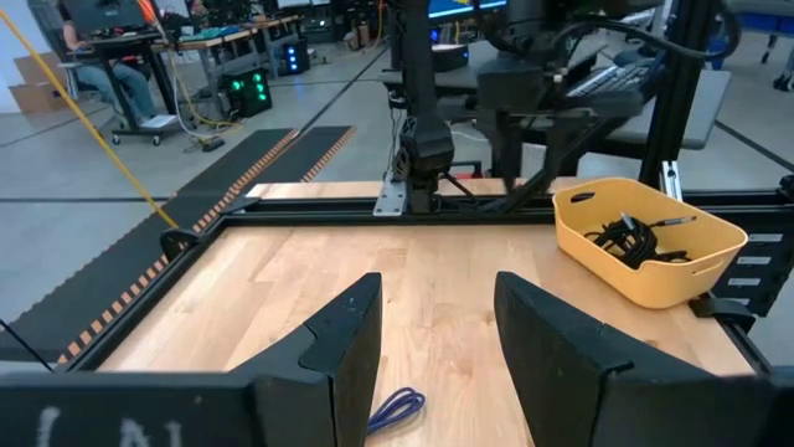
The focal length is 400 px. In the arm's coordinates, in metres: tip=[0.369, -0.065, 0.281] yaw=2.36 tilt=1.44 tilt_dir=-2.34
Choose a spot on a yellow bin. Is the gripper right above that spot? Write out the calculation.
Yellow bin: at (663, 284)
Spot straight below the gripper: below the image
Gap right in the image ≈ 0.271 m
Gap up in the image ≈ 0.282 m
Image right, in the arm's axes = (cos(yaw), sin(yaw)) = (cos(2.36), sin(2.36)) = (-0.710, 0.704)
Image up, in the arm's axes = (-sin(yaw), cos(yaw)) = (-0.704, -0.710)
Move = gap right · image right + gap up · image up = 0.271 · (-0.710, 0.704) + 0.282 · (-0.704, -0.710) = (-0.391, -0.009) m
New position = tip + move = (0.369, -0.065) + (-0.391, -0.009) = (-0.022, -0.074) m
Length of the move = √((-0.391)² + (-0.009)²) = 0.391 m
Lined up (within 0.02 m)? 0.391 ≥ 0.02, so no
